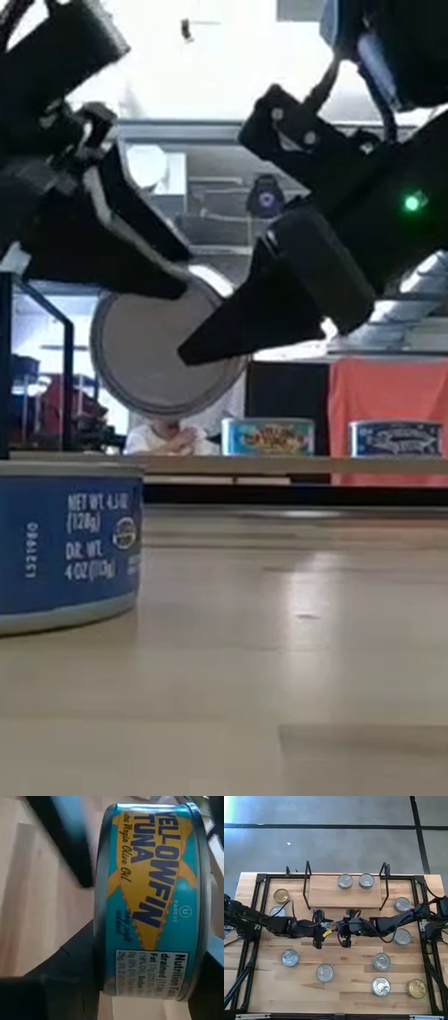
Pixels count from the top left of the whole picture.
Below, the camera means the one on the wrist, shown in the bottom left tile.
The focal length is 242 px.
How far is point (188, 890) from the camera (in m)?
0.071
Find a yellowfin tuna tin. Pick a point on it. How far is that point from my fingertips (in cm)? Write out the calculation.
Where the fingertips would meet: pixel (143, 927), depth ≈ 10.9 cm
Yellowfin tuna tin: pixel (153, 897), depth ≈ 7.1 cm
Ahead = object depth - fingertip depth = 7.1 - 10.9 = -3.8 cm
Right of the fingertips ≈ 0.0 cm
Down from the fingertips ≈ -1.5 cm
Total distance = √(ahead² + right² + down²) = √((-3.8)² + 0.0² + (-1.5)²) = 4.1 cm
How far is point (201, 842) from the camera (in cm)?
7.5
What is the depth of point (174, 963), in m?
0.074
